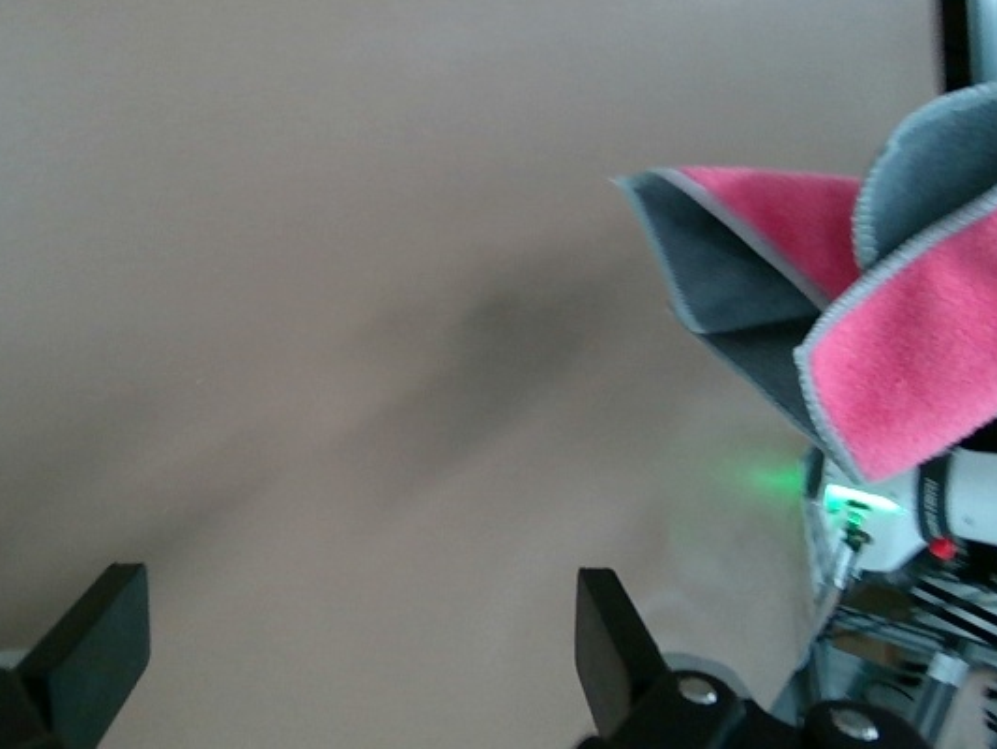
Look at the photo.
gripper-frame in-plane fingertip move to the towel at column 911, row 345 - right: 20 cm and up: 4 cm
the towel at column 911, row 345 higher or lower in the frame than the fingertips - higher
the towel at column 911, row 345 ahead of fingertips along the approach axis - 12 cm
